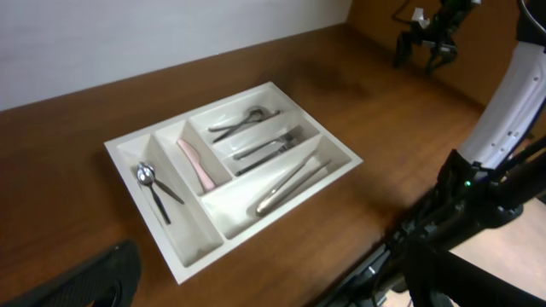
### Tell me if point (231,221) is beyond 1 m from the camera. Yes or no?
No.

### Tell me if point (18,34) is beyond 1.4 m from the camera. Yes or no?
No.

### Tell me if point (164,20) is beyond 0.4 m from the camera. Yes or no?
Yes.

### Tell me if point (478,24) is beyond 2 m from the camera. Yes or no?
No.

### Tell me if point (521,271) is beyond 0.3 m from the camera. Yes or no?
Yes.

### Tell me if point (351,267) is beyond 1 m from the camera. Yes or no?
No.

